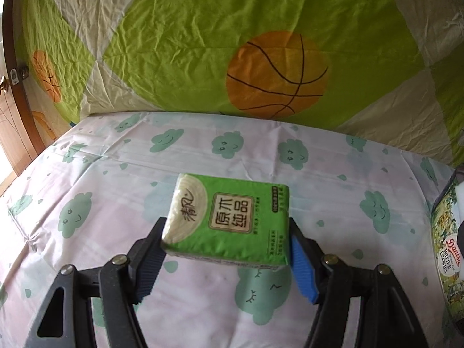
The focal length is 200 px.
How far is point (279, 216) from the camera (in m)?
0.101
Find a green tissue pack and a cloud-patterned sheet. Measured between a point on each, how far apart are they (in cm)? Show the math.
Green tissue pack: at (224, 221), depth ~ 9.8 cm
Cloud-patterned sheet: at (96, 192), depth ~ 20.3 cm
Gap across the image ~ 15.8 cm
Depth gap = 20.3 - 9.8 = 10.5 cm
Straight-line distance = sqrt(gap across the image**2 + depth gap**2) = sqrt(15.8**2 + 10.5**2) = 19.0 cm
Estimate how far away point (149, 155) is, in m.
0.259
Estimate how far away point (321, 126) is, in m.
0.296
